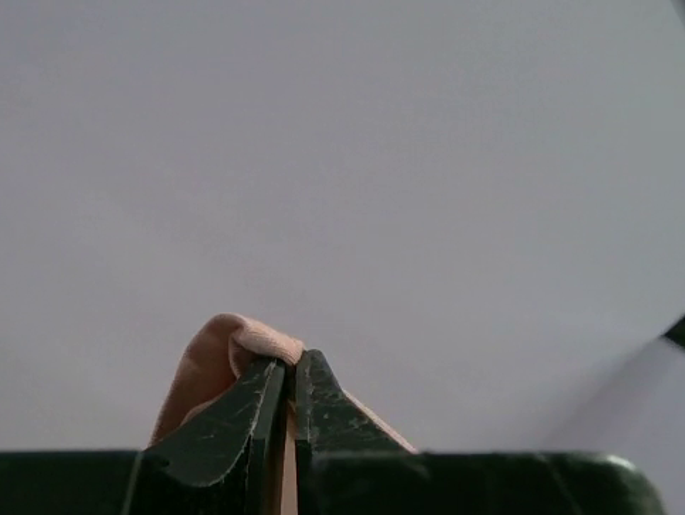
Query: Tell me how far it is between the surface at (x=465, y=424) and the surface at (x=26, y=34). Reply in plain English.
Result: Taking depth into account, the surface at (x=465, y=424) and the surface at (x=26, y=34) are 77.5 cm apart.
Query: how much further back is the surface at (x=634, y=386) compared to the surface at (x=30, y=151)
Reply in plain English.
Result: The depth of the surface at (x=634, y=386) exceeds that of the surface at (x=30, y=151) by 38.9 cm.
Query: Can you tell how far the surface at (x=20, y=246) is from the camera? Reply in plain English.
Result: The surface at (x=20, y=246) sits 58.7 cm from the camera.
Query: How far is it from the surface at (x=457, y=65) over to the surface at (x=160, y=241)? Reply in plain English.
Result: Straight-line distance, the surface at (x=457, y=65) to the surface at (x=160, y=241): 37.9 cm.
